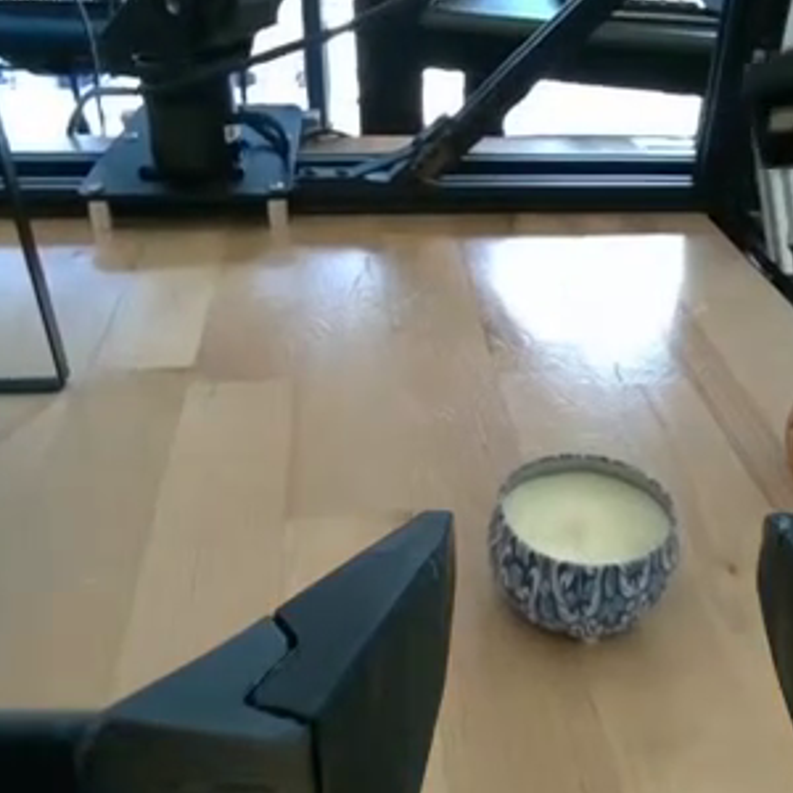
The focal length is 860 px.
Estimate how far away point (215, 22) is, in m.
0.486
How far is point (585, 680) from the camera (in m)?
0.265
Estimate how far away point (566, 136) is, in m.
0.708
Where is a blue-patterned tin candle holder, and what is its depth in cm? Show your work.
Location: (585, 548)
Endpoints: (490, 547), (678, 547)
Size in pixels = 678 - 490 = 188 px
Physical size ≈ 5.9 cm
Depth = focal length · physical size / size in pixels = 860 · 5.9 / 188 = 27.0 cm
